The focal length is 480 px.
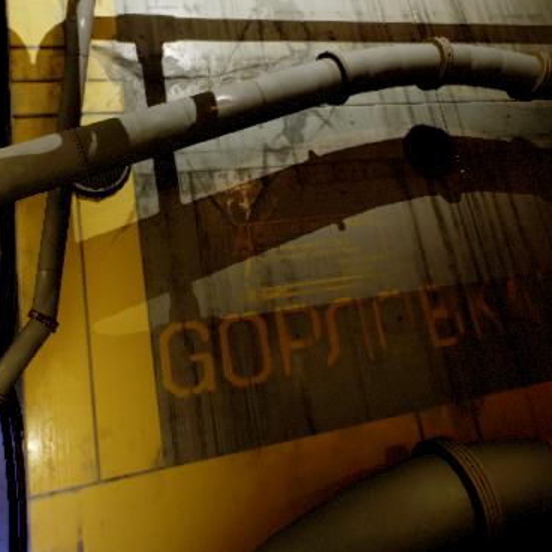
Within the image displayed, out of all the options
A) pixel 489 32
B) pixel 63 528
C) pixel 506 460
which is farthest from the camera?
pixel 489 32

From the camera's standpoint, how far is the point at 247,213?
5922 millimetres

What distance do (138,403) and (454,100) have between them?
6164 millimetres

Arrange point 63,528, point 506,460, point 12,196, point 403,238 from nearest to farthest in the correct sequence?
point 12,196 < point 63,528 < point 506,460 < point 403,238

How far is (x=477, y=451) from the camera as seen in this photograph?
5320mm

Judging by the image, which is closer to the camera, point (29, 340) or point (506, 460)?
point (29, 340)

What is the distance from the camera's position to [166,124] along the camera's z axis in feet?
14.6

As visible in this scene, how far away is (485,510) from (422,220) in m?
3.42

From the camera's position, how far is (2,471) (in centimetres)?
507

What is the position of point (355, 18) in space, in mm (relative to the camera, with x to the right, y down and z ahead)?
(1207, -3932, 6966)

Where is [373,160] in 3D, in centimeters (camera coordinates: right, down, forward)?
(132, -163, 667)

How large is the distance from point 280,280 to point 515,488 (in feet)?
9.79

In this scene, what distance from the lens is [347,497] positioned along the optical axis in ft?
15.8

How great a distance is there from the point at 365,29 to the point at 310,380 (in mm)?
5152

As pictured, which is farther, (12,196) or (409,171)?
(409,171)

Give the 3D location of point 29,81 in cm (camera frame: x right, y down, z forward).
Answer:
(-298, -234, 519)

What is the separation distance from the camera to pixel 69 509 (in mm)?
4861

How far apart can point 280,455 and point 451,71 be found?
491 centimetres

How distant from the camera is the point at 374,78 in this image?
548 cm

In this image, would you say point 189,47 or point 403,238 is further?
point 403,238

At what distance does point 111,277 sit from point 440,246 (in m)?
4.36

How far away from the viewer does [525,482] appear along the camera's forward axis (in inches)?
205

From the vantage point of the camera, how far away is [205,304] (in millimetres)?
5589
